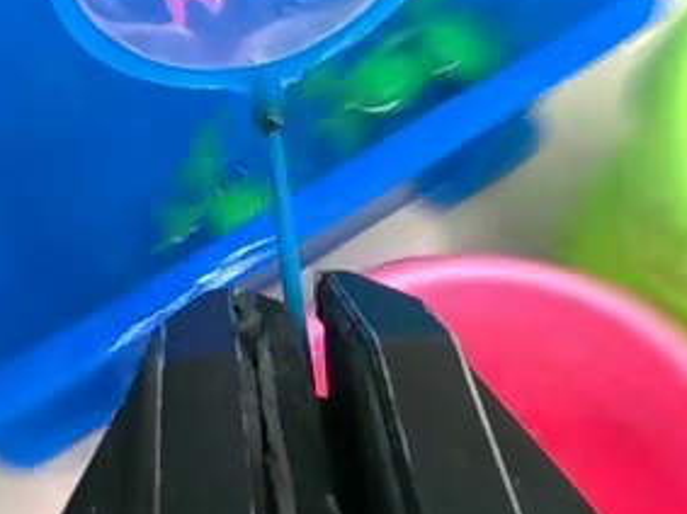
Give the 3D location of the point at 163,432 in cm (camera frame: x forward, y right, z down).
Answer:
(6.8, -1.3, 1.3)

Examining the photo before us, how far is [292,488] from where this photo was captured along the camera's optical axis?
0.068 m

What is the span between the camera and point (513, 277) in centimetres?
20.9

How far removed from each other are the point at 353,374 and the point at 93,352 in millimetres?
143

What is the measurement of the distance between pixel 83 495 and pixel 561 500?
3.2cm

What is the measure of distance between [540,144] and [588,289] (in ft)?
0.289

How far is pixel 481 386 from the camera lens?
0.073 meters

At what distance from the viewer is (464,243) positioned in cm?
27.8

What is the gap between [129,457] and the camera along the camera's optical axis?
0.219 ft

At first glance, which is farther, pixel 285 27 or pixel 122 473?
pixel 285 27

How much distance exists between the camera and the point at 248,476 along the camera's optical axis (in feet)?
0.214

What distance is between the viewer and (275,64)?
0.566 feet

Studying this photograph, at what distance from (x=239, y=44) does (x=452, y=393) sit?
116 mm

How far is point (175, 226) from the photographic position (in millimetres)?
262

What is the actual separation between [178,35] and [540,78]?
9.5cm

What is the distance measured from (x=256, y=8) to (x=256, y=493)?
12.7cm

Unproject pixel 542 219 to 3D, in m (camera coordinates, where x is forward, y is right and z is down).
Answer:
(0.283, 0.057, -0.011)

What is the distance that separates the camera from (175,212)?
264 mm

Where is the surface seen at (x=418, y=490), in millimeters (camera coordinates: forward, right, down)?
(64, 5, 15)
